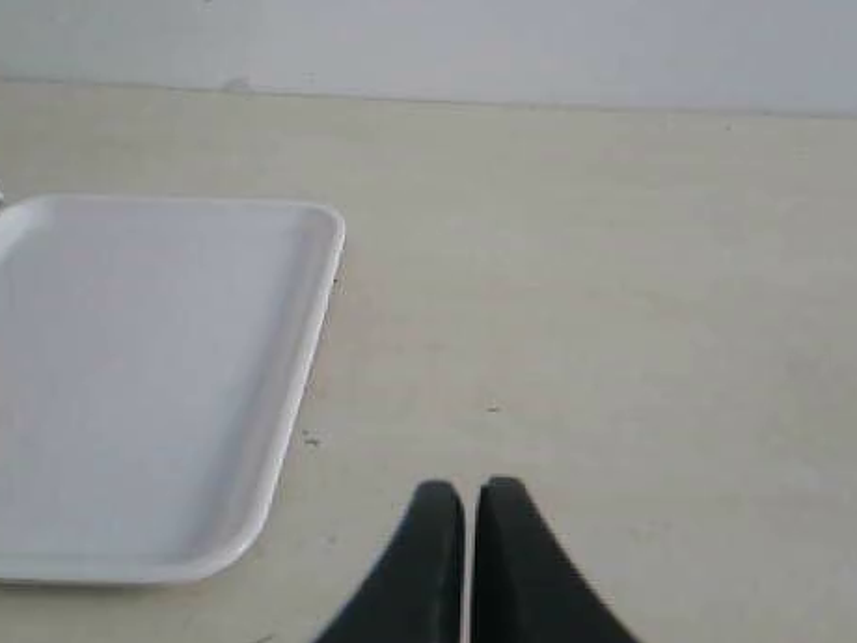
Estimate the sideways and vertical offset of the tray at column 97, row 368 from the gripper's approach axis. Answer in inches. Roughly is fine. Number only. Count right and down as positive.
[-6, 4]

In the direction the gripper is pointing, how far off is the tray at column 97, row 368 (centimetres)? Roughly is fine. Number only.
27

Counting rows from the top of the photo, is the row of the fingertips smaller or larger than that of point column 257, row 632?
smaller

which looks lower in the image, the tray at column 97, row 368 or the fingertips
the fingertips

